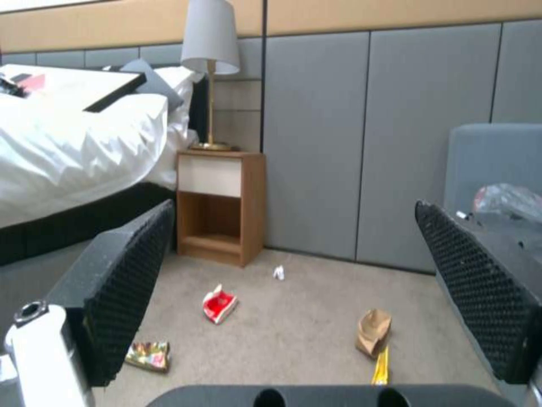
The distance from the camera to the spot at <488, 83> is 119.4 centimeters.
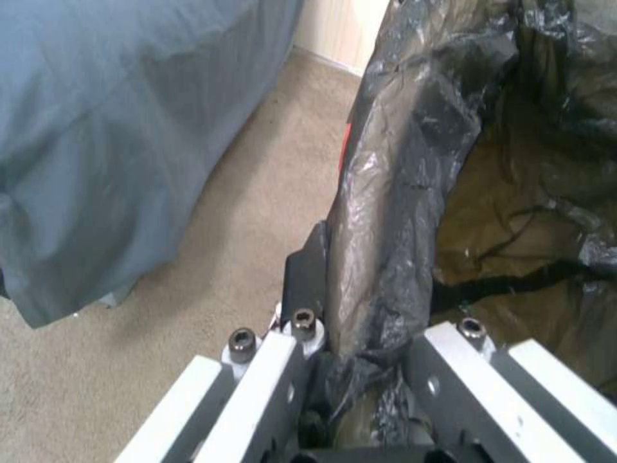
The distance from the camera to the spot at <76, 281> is 23.8 centimeters.
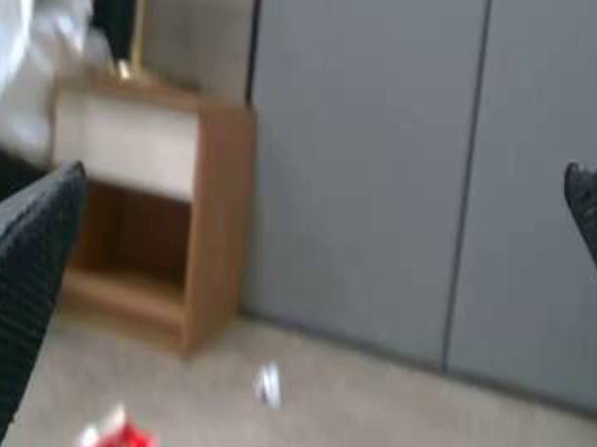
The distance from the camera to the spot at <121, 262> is 143.6 centimeters.
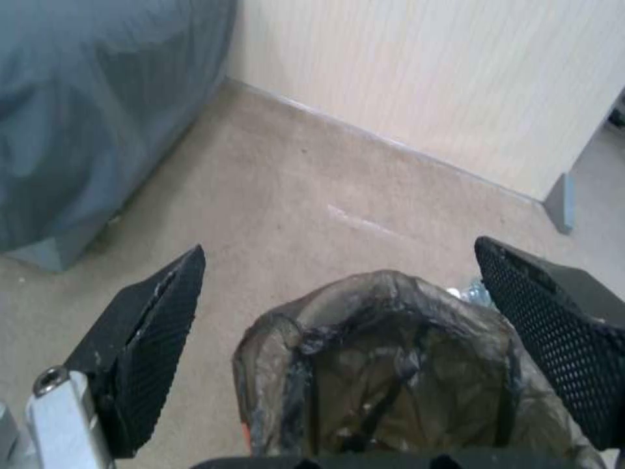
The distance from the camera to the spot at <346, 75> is 105.5 centimeters.
